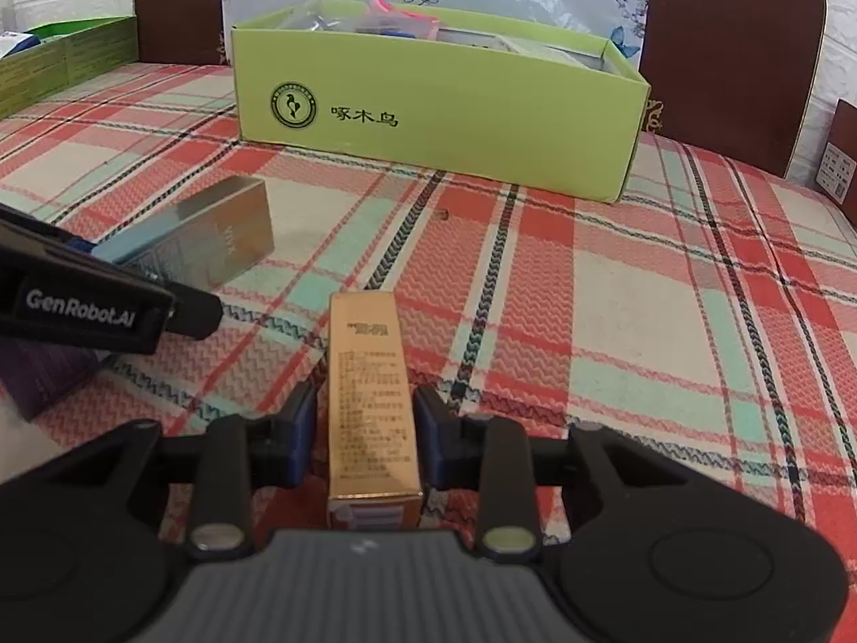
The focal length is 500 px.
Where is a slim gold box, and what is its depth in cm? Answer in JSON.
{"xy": [368, 395], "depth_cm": 12.1}
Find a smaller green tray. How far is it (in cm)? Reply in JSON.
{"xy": [21, 74], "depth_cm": 43.3}
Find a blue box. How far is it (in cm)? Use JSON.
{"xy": [221, 235], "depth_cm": 20.7}
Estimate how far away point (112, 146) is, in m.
0.351
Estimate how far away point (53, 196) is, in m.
0.287
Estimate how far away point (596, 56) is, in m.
0.367
